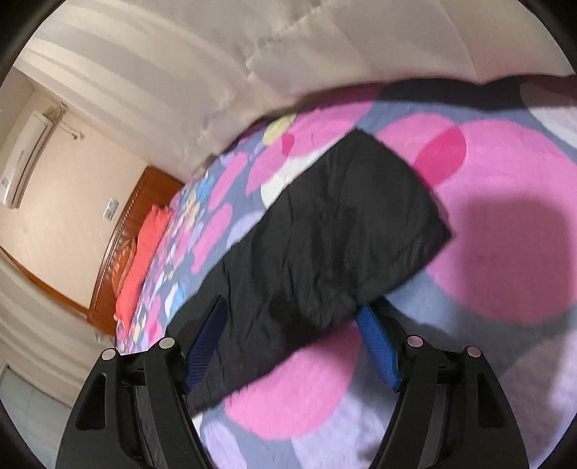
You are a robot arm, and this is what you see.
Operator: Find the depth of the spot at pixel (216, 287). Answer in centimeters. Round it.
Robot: 20 centimeters
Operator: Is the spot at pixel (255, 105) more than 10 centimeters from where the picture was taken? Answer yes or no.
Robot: yes
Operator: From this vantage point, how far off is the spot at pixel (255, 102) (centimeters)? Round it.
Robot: 33 centimeters
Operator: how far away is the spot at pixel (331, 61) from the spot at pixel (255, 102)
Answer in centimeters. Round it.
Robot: 24 centimeters
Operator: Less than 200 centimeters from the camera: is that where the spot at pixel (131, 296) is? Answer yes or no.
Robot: yes
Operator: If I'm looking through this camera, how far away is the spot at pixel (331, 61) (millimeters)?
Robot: 131 millimeters
